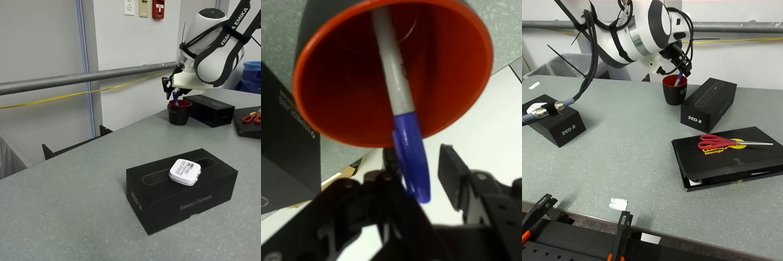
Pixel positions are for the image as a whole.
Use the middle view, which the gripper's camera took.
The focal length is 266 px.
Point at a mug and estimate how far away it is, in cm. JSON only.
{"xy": [349, 79], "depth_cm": 17.3}
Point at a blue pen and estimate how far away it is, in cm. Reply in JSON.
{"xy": [410, 152], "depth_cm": 13.6}
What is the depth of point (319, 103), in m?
0.136
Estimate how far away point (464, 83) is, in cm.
13.8
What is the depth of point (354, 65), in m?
0.182
